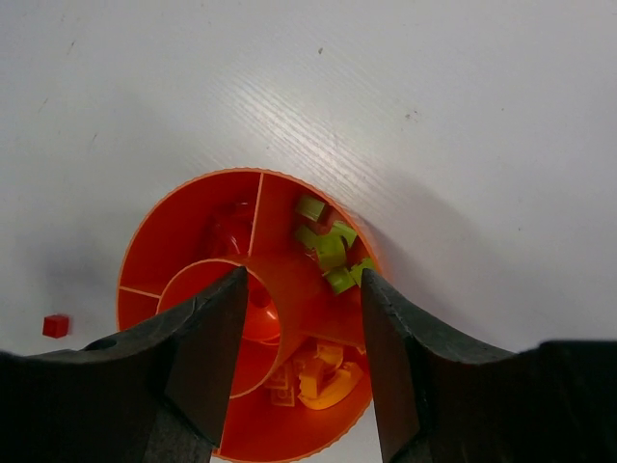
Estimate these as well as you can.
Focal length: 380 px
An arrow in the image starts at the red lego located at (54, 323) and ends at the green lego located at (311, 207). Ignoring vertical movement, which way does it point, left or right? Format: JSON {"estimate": "right"}
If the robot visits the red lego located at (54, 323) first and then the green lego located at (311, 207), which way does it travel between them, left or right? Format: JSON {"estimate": "right"}
